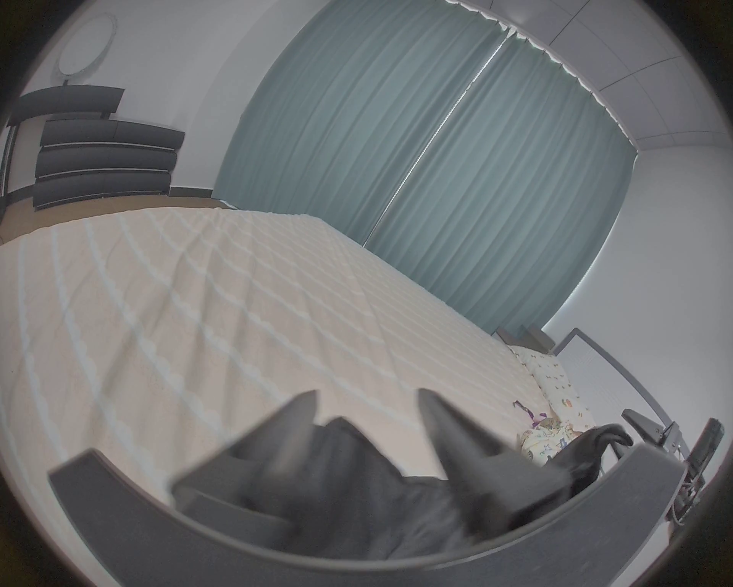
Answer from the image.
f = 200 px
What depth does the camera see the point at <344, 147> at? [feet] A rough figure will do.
about 4 feet
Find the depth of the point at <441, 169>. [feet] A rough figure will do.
about 4 feet
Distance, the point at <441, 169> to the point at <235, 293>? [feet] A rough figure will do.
about 5 feet
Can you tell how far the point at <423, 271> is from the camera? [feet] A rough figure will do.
about 5 feet
